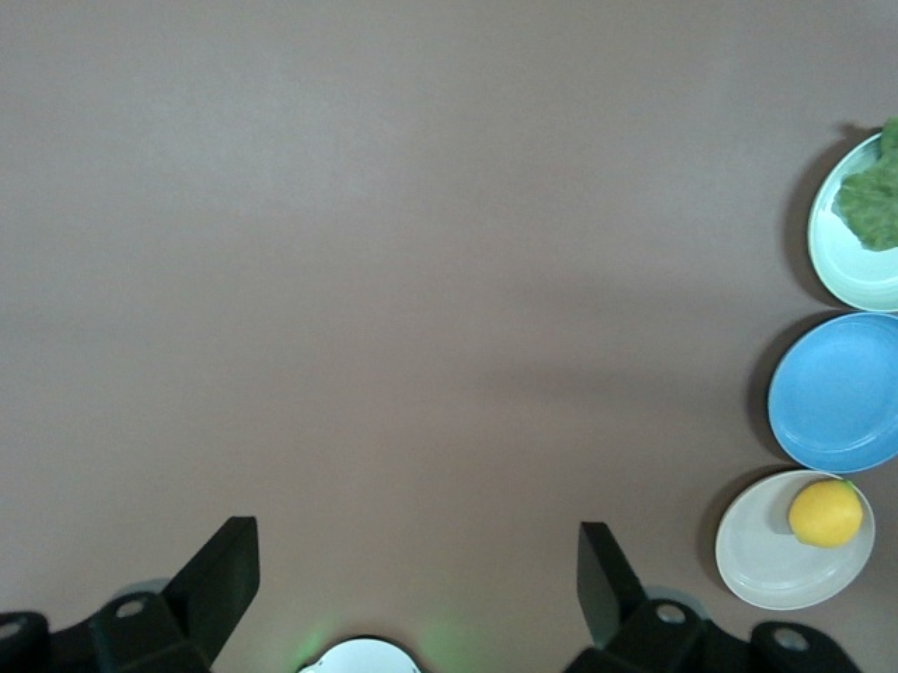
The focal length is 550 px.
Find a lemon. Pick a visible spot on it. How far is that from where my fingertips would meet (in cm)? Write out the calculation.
Where the fingertips would meet: pixel (419, 548), depth ≈ 16.4 cm
Lemon: pixel (824, 512), depth ≈ 63.1 cm
Forward = object depth − fingertip depth = 63.1 − 16.4 = 46.7 cm
Right of the fingertips ≈ 44.5 cm
Down from the fingertips ≈ 13.7 cm
Straight-line distance = √(forward² + right² + down²) = √(46.7² + 44.5² + 13.7²) = 65.9 cm
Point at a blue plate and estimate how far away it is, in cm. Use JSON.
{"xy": [834, 386], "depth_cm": 63.2}
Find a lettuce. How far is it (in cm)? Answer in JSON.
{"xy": [867, 195], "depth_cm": 58.2}
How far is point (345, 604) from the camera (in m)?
0.70
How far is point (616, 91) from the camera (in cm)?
56.5
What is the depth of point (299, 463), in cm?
65.5
